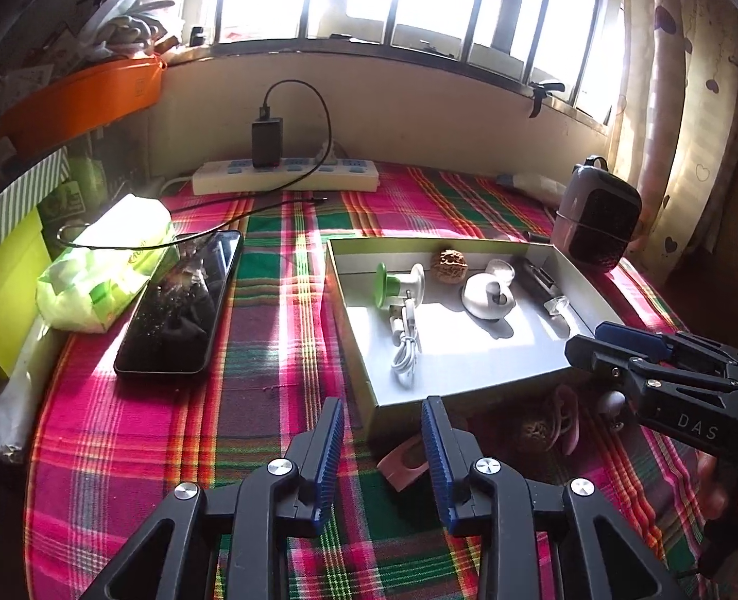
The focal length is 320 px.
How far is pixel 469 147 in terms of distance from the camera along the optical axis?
530 mm

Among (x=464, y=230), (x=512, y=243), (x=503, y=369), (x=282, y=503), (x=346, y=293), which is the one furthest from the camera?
(x=464, y=230)

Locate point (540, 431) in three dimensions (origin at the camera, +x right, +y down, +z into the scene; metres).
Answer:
(0.096, 0.072, 0.148)

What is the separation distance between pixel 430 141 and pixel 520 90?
0.219m

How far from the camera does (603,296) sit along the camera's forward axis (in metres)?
0.312

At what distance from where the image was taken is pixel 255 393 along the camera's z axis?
17.2 cm

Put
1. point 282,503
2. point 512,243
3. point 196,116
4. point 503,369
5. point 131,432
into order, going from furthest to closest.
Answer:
1. point 196,116
2. point 512,243
3. point 503,369
4. point 131,432
5. point 282,503

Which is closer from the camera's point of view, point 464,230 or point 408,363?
point 408,363

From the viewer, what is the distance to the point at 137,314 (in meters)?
0.188

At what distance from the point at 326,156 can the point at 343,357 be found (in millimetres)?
292

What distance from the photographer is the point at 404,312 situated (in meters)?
0.217

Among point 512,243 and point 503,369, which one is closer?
point 503,369

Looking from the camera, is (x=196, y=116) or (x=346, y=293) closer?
(x=346, y=293)

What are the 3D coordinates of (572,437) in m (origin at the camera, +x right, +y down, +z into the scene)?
(0.126, 0.083, 0.152)

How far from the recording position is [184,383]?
0.549 ft

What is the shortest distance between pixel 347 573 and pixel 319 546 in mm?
19

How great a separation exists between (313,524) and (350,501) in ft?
0.280

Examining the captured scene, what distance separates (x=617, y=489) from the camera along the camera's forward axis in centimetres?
13.6

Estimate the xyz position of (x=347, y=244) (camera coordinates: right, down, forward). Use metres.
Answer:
(-0.017, -0.043, 0.244)

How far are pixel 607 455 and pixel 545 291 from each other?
0.509 feet

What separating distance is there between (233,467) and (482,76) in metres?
0.635

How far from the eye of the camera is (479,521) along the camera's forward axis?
59 mm

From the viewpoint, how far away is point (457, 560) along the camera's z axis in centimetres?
11.1
